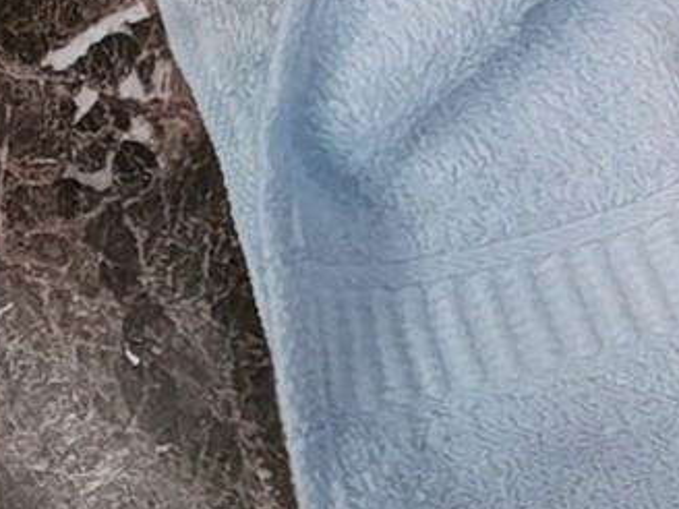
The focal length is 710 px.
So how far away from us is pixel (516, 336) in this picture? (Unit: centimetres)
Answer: 10.2 centimetres.
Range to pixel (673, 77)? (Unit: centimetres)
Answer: 10.3 centimetres.
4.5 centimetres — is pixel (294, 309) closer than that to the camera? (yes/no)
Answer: No.
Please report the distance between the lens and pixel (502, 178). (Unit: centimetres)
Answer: 10.7 centimetres.
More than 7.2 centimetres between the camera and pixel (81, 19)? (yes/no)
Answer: Yes.
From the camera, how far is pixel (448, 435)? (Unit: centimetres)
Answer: 10.0 centimetres.
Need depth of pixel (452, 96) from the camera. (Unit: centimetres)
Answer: 10.7 centimetres.
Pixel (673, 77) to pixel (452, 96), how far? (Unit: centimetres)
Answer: 3.6 centimetres.
